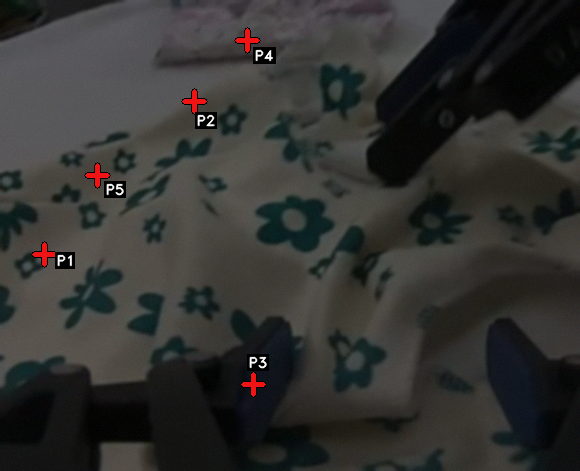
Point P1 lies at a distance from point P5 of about 4.9 centimetres.
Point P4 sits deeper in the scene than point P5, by 13.8 centimetres.
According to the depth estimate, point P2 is 28.5 centimetres from the camera.
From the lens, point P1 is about 23.7 centimetres away.
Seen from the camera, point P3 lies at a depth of 11.8 centimetres.
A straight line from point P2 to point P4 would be 14.1 centimetres long.
